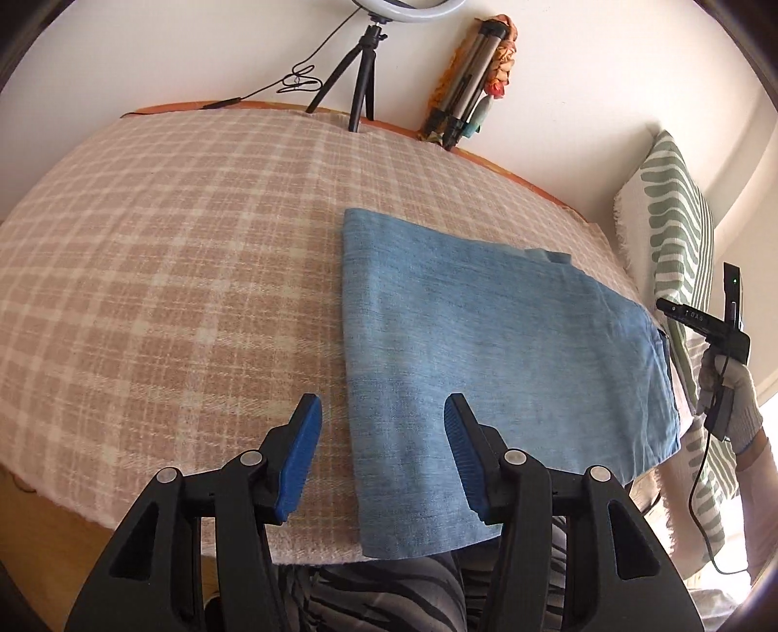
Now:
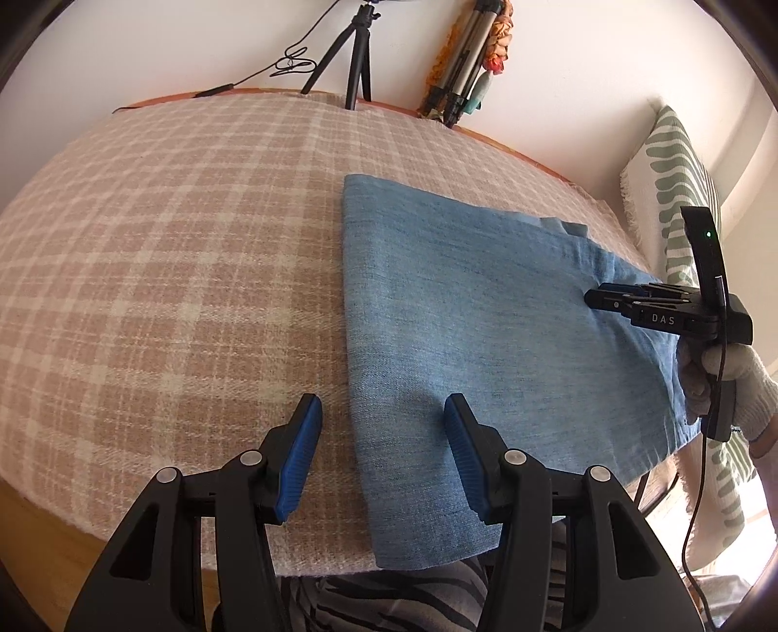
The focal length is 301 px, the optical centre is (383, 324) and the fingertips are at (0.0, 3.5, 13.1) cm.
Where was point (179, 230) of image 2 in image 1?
[193, 255]
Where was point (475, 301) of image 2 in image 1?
[458, 332]
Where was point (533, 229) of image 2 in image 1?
[519, 260]
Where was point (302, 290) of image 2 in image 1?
[305, 320]
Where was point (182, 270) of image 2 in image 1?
[197, 296]
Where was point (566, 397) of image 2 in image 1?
[535, 420]
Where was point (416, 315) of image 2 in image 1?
[406, 344]
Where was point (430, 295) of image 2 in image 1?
[418, 326]
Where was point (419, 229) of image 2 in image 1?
[410, 265]
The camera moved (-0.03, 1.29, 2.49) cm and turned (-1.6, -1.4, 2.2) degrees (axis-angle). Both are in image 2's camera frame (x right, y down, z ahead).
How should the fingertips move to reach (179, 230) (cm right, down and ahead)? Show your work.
Match in image 1: (193, 255)
Lens distortion: too large to triangulate
Estimated depth ≈ 15.5 cm
Right of the camera ≈ -13.2 cm
Down from the camera ≈ -6.1 cm
From the fingertips = (right, down, depth) - fingertips = (-13.2, -6.1, 15.5) - (0.0, 3.5, 13.1) = (-13.2, -9.6, 2.4) cm
Would closing now pinch that exact spot? no
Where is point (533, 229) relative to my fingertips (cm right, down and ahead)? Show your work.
Match in image 1: (519, 260)
Lens distortion: too large to triangulate
Estimated depth ≈ 25.2 cm
Right of the camera ≈ 14.3 cm
Down from the camera ≈ -9.1 cm
From the fingertips = (right, down, depth) - fingertips = (14.3, -9.1, 25.2) - (0.0, 3.5, 13.1) = (14.3, -12.6, 12.1) cm
Would closing now pinch that exact spot? no
